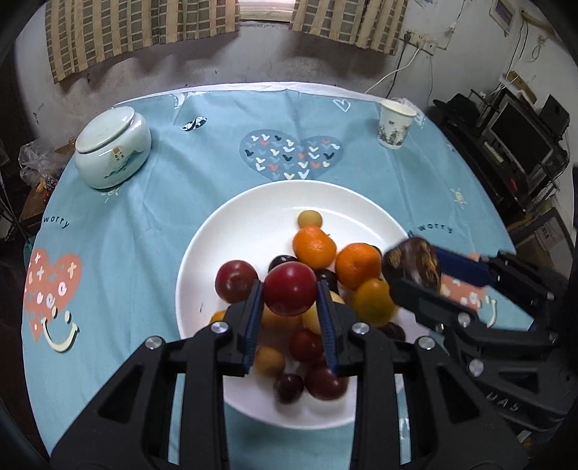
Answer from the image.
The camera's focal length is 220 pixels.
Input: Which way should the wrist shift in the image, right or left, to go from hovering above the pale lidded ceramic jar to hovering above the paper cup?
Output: Right
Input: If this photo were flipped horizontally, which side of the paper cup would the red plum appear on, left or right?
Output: Right
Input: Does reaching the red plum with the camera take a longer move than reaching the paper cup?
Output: No
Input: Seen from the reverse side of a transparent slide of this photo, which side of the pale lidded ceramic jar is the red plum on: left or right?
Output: Left
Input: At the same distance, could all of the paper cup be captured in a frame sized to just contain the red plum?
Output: No
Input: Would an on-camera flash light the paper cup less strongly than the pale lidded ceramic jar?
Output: Yes
